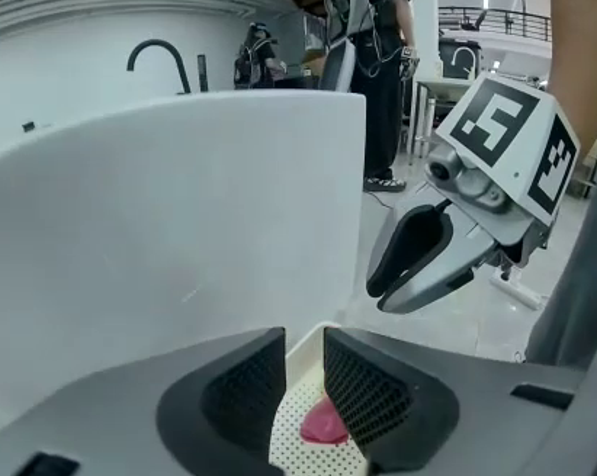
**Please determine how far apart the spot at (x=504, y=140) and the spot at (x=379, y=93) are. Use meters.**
1.259 m

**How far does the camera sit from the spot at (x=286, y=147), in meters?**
0.284 m

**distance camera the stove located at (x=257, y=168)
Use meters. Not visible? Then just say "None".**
None

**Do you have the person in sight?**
yes

